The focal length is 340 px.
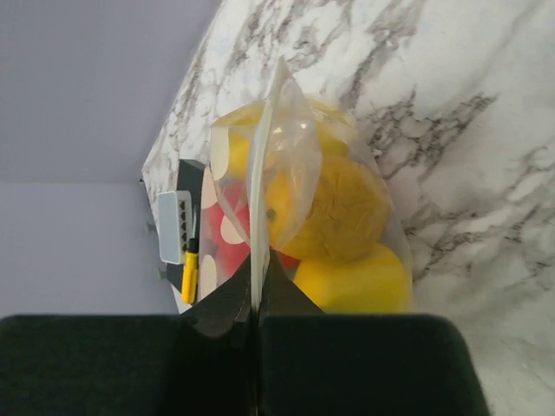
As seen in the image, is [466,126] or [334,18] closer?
[466,126]

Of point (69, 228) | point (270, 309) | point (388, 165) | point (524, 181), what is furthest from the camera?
point (69, 228)

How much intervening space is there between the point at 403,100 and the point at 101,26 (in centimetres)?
38.8

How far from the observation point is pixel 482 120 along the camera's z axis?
0.734ft

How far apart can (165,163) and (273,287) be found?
555mm

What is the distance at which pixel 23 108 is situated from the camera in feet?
1.59

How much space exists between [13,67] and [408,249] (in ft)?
1.69

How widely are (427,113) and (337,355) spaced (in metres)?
0.26

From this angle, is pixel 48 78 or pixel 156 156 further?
pixel 156 156

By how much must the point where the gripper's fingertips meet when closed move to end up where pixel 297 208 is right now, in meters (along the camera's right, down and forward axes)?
(0.015, -0.021, 0.018)

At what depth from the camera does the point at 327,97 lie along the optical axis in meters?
0.32

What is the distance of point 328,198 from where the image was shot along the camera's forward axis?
18.1cm

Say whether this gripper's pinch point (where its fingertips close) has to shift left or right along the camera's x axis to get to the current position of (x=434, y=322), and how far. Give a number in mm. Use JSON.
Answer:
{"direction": "right", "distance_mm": 22}

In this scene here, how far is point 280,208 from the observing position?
0.546 ft

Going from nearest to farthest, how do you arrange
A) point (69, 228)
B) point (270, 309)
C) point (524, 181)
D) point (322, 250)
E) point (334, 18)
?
point (270, 309) → point (322, 250) → point (524, 181) → point (334, 18) → point (69, 228)

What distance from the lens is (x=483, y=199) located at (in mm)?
226

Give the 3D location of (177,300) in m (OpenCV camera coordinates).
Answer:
(-0.182, 0.155, 0.598)

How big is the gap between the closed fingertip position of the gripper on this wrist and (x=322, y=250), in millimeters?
46

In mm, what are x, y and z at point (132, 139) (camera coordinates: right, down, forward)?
(-273, -135, 624)

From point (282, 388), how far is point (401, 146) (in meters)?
0.27

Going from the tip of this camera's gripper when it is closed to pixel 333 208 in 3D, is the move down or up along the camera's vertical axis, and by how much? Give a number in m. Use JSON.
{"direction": "up", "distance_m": 0.021}

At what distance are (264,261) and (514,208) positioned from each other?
0.592 ft

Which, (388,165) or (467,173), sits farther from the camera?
(388,165)

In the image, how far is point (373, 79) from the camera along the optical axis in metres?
0.28

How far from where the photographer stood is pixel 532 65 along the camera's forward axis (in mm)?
202

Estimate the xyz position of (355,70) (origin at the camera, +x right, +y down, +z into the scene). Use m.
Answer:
(0.065, -0.124, 0.296)

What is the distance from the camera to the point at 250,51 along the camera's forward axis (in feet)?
1.33
